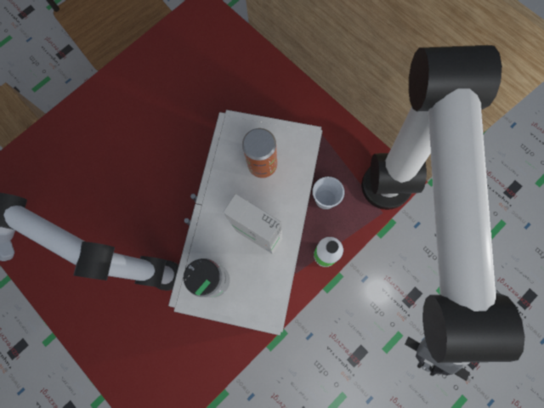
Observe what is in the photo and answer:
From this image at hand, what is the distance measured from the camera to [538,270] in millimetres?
1951

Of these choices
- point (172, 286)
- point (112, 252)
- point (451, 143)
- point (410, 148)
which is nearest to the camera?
point (451, 143)

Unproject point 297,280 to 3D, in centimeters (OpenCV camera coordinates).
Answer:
(7.0, 21.4, 111.3)

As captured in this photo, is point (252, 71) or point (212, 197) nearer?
point (212, 197)

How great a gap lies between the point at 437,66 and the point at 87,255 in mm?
711

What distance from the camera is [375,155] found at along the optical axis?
103.7 centimetres

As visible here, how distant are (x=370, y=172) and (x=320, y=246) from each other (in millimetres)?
267

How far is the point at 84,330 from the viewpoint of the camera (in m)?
1.10

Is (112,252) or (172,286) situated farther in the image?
(172,286)

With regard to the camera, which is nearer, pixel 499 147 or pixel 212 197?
pixel 212 197

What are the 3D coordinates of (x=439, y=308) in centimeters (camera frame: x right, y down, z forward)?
(26.7, 16.6, 63.8)

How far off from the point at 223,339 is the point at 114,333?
0.993ft

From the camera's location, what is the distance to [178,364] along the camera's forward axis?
1.07 metres

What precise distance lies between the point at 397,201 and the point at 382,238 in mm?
932

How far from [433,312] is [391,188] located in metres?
0.42

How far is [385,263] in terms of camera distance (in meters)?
1.98

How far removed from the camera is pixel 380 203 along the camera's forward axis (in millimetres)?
1122

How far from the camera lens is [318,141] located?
2.921ft

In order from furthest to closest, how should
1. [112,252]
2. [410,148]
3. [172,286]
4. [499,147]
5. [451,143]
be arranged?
[499,147]
[172,286]
[410,148]
[112,252]
[451,143]

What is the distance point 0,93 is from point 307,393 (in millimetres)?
1902

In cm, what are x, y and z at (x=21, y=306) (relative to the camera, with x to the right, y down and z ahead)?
(-124.7, 51.0, 199.2)

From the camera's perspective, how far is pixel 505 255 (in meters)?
1.97

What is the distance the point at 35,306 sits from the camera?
44.10 inches
